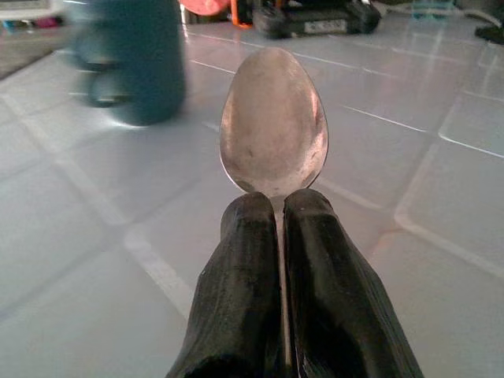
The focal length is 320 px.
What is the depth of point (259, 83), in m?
0.124
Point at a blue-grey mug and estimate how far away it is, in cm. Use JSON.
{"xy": [127, 46], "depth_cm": 20.5}
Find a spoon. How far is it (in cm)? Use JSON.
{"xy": [273, 127], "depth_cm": 12.5}
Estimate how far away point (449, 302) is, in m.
0.116
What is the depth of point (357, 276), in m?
0.062
